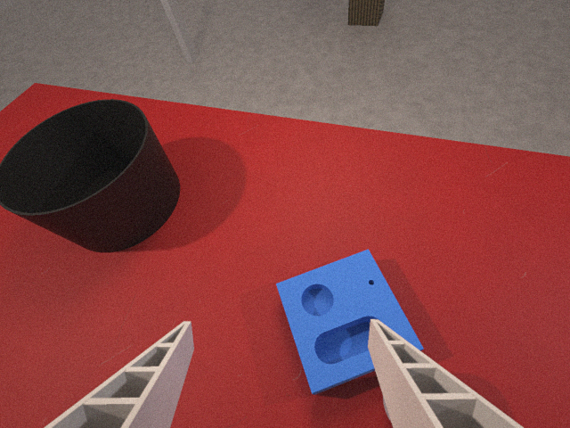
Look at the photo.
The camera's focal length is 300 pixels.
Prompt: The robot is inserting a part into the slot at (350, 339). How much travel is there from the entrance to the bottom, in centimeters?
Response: 2.4 centimetres.

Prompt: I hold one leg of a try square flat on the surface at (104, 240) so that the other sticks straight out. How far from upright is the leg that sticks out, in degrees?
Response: 85 deg.

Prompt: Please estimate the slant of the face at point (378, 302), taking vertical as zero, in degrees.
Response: 90 deg.

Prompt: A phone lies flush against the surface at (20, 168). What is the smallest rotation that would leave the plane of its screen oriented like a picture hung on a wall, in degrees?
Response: 5 deg.

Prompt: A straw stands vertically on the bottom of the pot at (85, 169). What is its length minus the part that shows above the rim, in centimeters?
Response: 10.5 centimetres.

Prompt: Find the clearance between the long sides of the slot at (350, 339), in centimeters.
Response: 2.7 centimetres.

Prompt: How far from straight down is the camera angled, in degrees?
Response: 34 deg.

